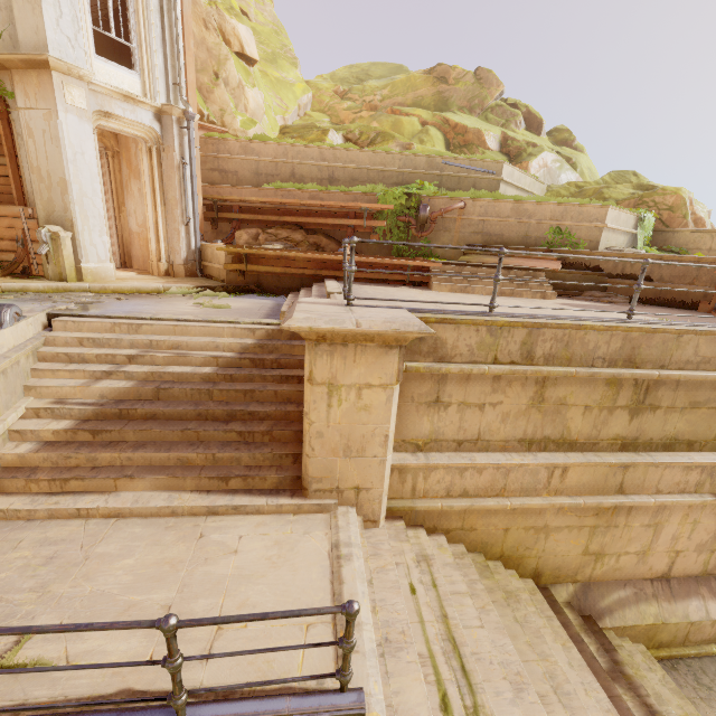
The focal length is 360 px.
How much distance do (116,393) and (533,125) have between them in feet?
87.4

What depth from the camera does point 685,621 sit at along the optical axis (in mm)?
6391

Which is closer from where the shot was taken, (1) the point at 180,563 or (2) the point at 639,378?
(1) the point at 180,563

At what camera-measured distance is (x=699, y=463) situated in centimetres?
582

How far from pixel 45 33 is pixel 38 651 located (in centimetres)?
1078

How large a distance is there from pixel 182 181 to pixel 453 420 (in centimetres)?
1006

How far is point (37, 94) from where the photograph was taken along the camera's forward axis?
7.59m

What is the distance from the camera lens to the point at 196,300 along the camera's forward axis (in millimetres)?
8477

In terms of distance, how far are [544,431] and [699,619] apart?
193 inches

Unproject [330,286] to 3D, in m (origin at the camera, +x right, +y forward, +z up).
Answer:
(-0.59, 7.74, 1.54)

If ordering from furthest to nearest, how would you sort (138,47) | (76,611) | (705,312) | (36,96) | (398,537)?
(138,47), (705,312), (36,96), (398,537), (76,611)

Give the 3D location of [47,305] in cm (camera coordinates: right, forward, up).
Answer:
(-573, 661, 96)

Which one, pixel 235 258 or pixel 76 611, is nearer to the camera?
pixel 76 611

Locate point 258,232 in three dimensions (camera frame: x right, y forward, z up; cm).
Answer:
(-327, 1182, 416)

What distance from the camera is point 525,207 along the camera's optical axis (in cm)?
1110

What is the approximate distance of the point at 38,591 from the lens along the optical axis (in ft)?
11.2

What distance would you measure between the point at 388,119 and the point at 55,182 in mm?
16928

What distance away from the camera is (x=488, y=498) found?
5.55 meters

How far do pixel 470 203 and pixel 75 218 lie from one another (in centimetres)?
1065

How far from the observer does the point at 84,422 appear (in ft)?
16.5

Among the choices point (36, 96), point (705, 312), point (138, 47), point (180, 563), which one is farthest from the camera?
point (138, 47)

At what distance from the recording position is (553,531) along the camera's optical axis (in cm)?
595

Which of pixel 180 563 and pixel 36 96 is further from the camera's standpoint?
pixel 36 96
